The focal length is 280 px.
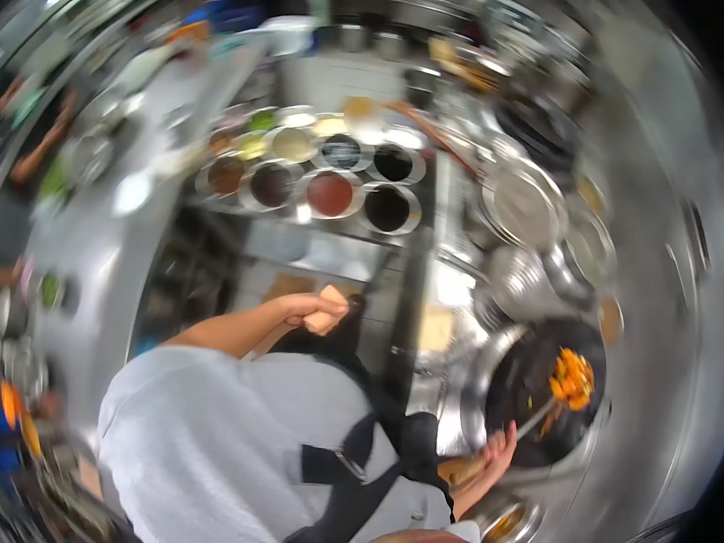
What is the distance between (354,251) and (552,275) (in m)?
0.870

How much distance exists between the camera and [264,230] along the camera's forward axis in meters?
1.042

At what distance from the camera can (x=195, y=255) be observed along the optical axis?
1.003 meters

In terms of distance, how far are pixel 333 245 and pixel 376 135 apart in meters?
0.511

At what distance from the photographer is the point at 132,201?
0.647 m

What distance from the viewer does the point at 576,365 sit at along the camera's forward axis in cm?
56.7

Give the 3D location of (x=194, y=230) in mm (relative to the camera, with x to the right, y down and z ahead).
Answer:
(-632, -161, 918)

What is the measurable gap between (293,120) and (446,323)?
78.3cm

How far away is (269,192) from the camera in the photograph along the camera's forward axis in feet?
2.321

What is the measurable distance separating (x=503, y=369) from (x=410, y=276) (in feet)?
1.986

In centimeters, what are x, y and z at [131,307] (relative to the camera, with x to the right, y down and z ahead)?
(-66.6, 10.4, 60.1)

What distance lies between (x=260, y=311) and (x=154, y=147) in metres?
0.744

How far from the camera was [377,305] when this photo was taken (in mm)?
1550

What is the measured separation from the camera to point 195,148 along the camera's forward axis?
72.0 centimetres

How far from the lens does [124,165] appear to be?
67.6 centimetres

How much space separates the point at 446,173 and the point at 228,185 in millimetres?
712

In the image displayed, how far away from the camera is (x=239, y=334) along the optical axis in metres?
0.438

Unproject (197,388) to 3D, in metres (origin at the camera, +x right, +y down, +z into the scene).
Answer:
(-0.106, 0.078, 0.148)
